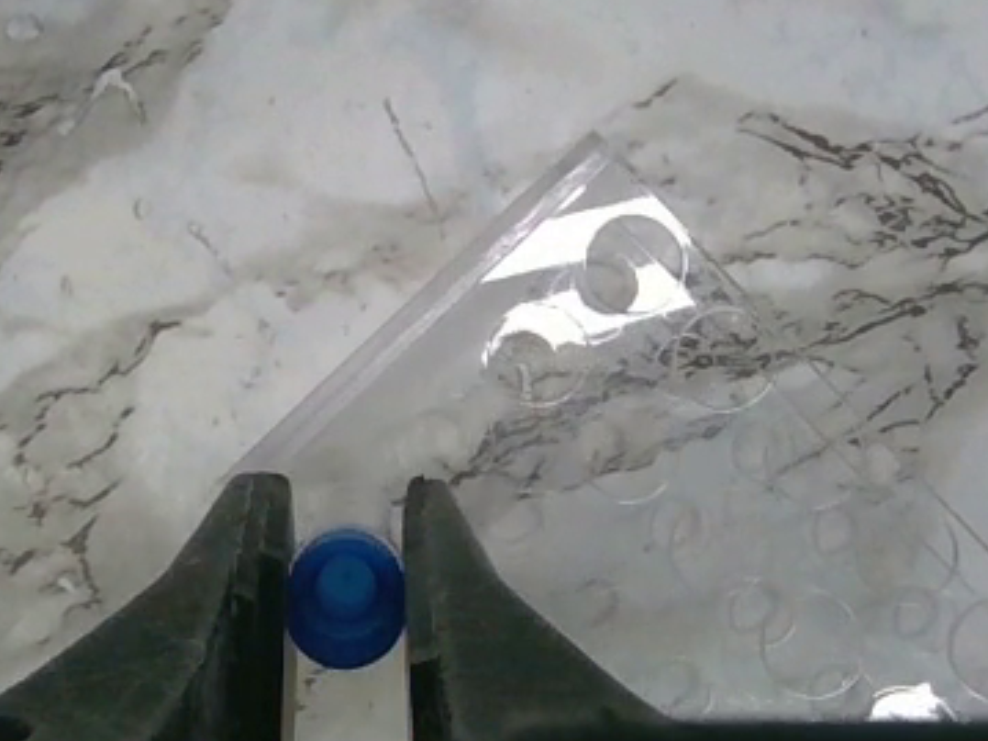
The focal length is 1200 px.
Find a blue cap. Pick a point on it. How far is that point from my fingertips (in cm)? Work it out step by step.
Where the fingertips would meet: at (352, 506), depth ~ 14.9 cm
Blue cap: at (342, 568), depth ~ 12.4 cm
Forward = object depth - fingertip depth = 12.4 - 14.9 = -2.5 cm
Right of the fingertips ~ 0.0 cm
Down from the fingertips ~ 0.3 cm
Total distance = sqrt(forward**2 + right**2 + down**2) = sqrt((-2.5)**2 + 0.0**2 + 0.3**2) = 2.5 cm
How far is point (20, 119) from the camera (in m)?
0.211
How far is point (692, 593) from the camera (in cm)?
20.2
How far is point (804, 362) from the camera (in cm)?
20.4
